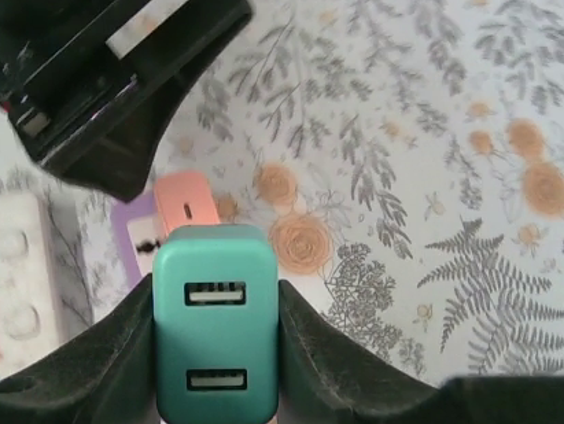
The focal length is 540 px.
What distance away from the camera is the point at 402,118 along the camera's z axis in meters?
0.400

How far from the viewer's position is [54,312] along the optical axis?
0.271 metres

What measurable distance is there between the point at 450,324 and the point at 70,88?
279mm

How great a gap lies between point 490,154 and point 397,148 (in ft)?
0.242

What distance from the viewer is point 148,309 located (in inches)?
4.63

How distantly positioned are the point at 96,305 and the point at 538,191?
0.321 meters

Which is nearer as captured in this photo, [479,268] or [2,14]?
[2,14]

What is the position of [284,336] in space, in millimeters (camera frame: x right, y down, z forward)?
(0, 26, 112)

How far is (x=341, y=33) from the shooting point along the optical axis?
40.8cm

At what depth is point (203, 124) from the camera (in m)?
0.358

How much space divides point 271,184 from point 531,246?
192mm

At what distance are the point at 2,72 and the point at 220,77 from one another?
193 millimetres

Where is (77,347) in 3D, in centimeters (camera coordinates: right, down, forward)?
(-3.5, 2.3, 8.9)

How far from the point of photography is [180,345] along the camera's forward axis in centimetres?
10.8

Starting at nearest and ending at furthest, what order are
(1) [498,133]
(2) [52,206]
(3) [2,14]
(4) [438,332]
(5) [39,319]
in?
(3) [2,14]
(5) [39,319]
(2) [52,206]
(4) [438,332]
(1) [498,133]

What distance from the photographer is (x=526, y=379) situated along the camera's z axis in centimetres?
3.7

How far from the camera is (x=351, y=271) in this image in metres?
0.356

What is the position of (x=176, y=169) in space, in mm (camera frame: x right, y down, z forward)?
(-68, -27, 343)

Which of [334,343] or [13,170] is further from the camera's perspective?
[13,170]

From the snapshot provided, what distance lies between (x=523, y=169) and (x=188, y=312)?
368 mm

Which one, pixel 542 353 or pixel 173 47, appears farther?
pixel 542 353

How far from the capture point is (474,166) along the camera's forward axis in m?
0.404

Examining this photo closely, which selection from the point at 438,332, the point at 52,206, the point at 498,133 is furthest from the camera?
the point at 498,133
